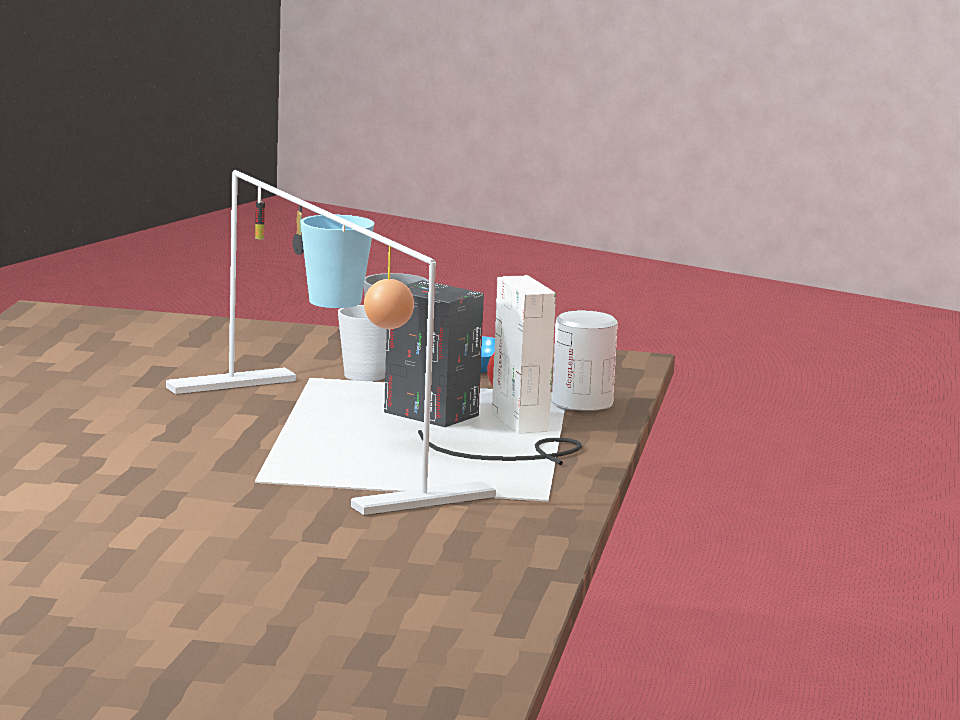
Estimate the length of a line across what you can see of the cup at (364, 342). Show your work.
Actual span ≈ 5.5 cm
Endpoints: (341, 345), (385, 341)
Apparent span = √((385 − 341)² + (345 − 341)²) = 44 px
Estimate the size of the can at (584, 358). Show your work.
Actual span ≈ 12.1 cm
Endpoints: (581, 412), (587, 311)
Apparent span = √((587 − 581)² + (412 − 311)²) = 101 px
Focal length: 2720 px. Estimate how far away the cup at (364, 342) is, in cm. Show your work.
Depth = focal length × actual span ÷ apparent span = 2720 × 5.5 ÷ 44 = 340.0 cm
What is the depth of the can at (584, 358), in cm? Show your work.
Depth = focal length × actual span ÷ apparent span = 2720 × 12.1 ÷ 101 = 325.9 cm
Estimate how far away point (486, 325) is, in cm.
626.2
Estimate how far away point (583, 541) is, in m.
2.815
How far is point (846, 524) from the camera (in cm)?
495.9
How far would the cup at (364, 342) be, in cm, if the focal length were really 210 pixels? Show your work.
Depth = focal length × actual span ÷ apparent span = 210 × 5.5 ÷ 44 = 26.2 cm
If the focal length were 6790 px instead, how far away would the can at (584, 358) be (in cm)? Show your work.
Depth = focal length × actual span ÷ apparent span = 6790 × 12.1 ÷ 101 = 813.5 cm
